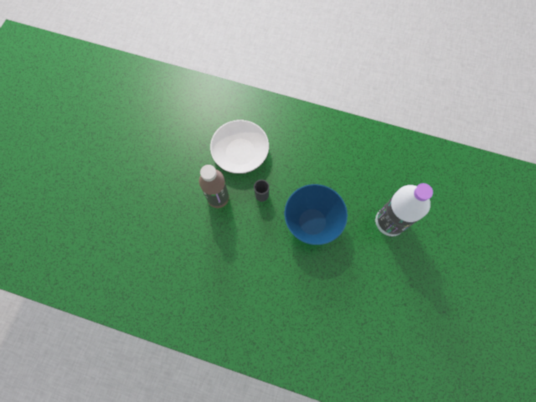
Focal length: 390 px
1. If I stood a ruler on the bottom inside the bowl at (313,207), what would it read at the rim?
7 cm.
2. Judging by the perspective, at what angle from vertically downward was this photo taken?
18 deg.
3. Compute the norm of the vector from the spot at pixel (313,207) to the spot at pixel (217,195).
23 cm.
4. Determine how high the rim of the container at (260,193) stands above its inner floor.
5 cm.
